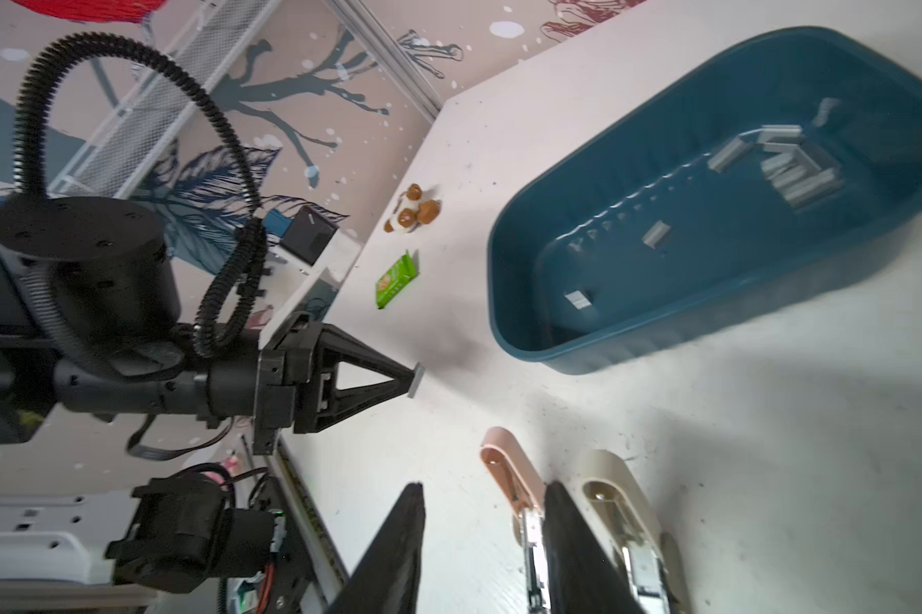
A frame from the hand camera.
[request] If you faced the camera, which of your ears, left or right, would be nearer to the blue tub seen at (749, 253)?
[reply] left
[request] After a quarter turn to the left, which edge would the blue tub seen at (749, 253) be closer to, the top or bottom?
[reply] top
